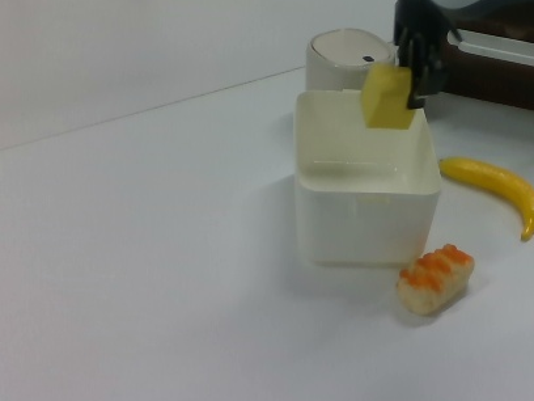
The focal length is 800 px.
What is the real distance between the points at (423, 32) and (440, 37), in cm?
2.3
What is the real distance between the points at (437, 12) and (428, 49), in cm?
5.1
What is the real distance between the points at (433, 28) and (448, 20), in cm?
1.9
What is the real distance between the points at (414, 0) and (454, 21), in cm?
6.2
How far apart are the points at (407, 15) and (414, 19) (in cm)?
0.9
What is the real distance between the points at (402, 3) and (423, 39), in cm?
5.2
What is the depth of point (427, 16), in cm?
92.1
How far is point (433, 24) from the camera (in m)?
0.928
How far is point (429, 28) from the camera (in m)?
0.931
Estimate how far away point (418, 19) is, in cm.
92.7
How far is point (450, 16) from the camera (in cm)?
93.0
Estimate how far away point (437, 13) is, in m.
0.918
